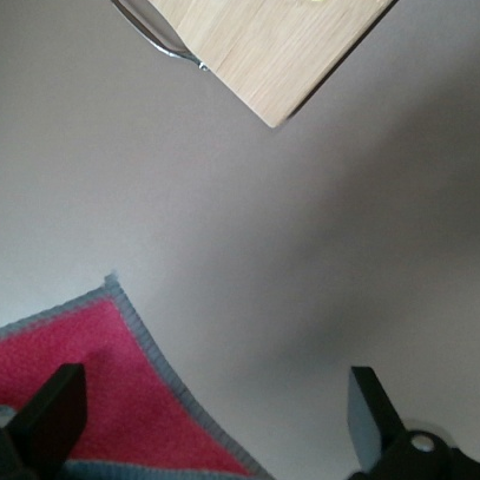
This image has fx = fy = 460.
Q: need to line the fingers up with the fabric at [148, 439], which way, left or right? Tell me briefly.
A: Left, I think.
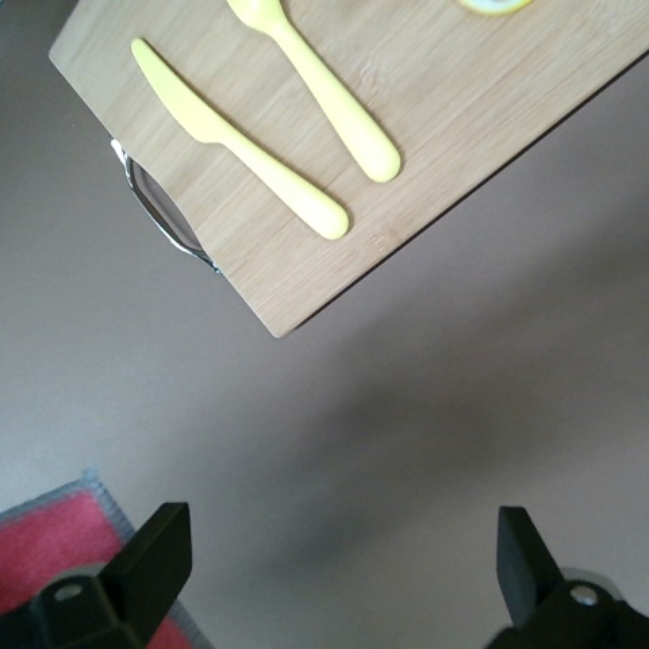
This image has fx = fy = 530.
Q: need to line the fingers up with the fabric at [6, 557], which way, left or right? Tell me briefly.
A: Left, I think.
